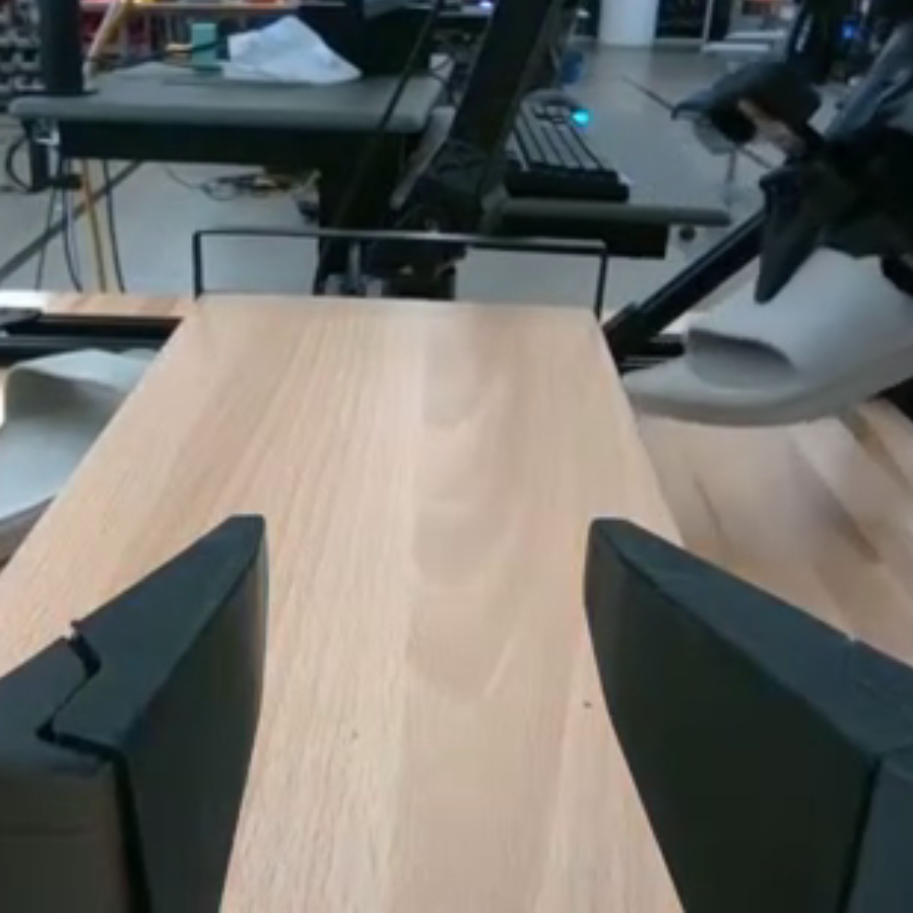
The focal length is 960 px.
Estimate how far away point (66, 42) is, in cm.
107.2
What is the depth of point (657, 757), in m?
0.088
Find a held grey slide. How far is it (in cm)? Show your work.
Pixel: (831, 338)
Opposite edges: (806, 268), (865, 400)
Span in pixels = √((865 - 806)² + (400 - 268)²) = 145 px
Actual span ≈ 8.0 cm
Distance from the camera = focal length · actual span / span in pixels = 960 · 8.0 / 145 = 53.0 cm
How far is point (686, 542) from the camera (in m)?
0.556
